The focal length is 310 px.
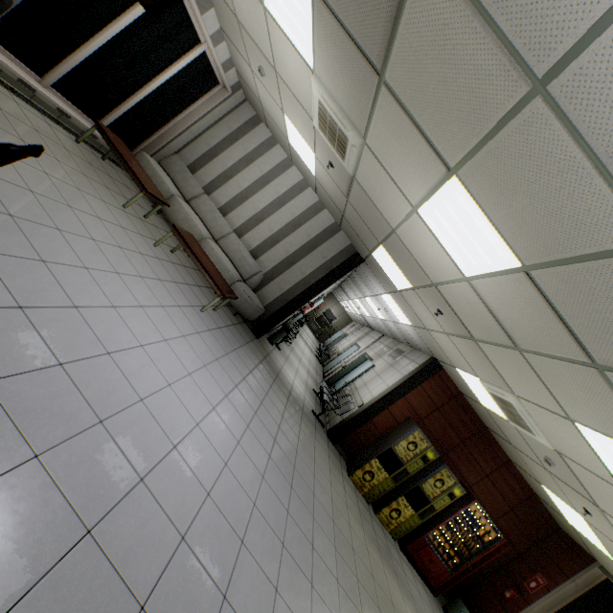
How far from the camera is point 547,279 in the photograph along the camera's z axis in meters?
2.39

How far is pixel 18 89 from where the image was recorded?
457 centimetres

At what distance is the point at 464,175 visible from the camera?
8.10 feet

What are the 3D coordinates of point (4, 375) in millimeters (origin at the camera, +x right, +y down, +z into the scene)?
(-1769, 406, 1794)

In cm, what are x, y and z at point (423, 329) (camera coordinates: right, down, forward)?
(259, 50, 676)

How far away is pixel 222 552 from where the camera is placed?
2.38m

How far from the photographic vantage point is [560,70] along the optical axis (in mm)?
1446

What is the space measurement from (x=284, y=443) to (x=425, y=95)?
4.74 meters

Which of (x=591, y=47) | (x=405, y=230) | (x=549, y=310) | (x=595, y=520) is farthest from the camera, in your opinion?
(x=595, y=520)

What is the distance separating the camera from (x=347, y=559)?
13.8 feet

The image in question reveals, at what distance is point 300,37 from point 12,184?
3332 millimetres

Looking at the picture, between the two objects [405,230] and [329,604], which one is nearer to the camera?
[329,604]

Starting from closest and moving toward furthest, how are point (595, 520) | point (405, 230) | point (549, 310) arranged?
point (549, 310)
point (405, 230)
point (595, 520)

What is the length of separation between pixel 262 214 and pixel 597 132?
22.4ft

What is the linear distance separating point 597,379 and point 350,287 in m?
10.8

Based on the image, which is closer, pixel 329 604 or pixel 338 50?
pixel 338 50

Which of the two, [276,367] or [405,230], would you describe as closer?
[405,230]

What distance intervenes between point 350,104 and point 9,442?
12.9 ft

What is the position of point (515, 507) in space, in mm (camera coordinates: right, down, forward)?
(5084, 4874, 7445)

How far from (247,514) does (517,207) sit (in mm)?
3487

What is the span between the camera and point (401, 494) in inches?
267

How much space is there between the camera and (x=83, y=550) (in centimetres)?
159

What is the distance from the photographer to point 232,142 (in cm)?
768
